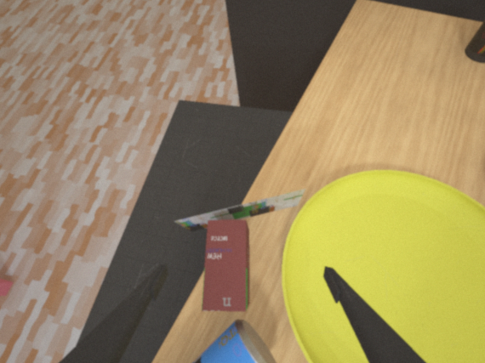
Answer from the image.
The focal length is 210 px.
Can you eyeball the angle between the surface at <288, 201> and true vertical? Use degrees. About 0 degrees
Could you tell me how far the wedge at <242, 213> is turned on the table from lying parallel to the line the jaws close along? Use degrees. About 14 degrees
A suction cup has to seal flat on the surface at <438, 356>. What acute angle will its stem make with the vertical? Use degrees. About 0 degrees
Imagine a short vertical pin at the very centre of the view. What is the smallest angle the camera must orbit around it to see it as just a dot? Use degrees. About 25 degrees
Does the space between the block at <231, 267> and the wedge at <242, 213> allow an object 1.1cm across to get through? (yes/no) No
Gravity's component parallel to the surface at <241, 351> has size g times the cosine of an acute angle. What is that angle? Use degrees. About 67 degrees
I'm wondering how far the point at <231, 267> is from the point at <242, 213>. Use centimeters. About 6.2cm
